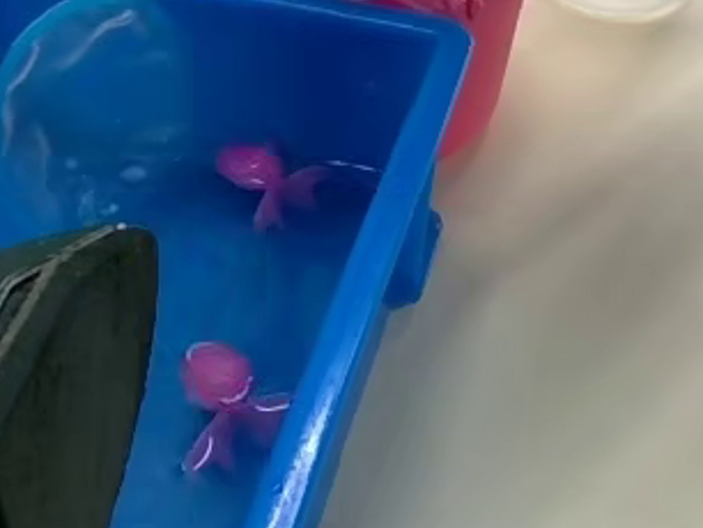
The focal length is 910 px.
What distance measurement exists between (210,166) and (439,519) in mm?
147

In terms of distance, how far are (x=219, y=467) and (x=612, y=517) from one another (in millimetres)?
109

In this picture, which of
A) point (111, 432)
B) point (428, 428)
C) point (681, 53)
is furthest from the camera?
point (681, 53)

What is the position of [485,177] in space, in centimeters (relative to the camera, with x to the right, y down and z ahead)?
(5.1, -3.3, 34.7)

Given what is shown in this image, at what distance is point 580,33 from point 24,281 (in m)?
0.392

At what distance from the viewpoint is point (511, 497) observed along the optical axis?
248mm

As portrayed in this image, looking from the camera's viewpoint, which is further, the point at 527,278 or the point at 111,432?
the point at 527,278

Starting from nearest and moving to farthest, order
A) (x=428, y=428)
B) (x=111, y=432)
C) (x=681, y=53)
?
(x=111, y=432)
(x=428, y=428)
(x=681, y=53)

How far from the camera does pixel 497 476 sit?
0.829ft

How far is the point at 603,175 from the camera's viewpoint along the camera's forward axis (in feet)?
1.151

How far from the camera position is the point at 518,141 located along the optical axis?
36.6 cm

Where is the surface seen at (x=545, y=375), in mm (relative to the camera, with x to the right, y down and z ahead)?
(60, 34, 278)

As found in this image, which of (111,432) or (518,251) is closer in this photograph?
(111,432)

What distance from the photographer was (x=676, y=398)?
0.271 meters

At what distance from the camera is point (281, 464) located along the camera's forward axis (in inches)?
7.30

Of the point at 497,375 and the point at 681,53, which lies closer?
the point at 497,375

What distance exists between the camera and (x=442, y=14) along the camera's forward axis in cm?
28.9

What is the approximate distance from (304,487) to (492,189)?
0.611 ft

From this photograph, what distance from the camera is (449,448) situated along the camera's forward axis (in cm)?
25.9

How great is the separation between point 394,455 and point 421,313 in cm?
5.5

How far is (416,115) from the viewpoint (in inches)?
10.04

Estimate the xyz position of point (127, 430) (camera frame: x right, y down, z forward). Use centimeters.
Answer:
(-2.2, 1.6, 8.9)
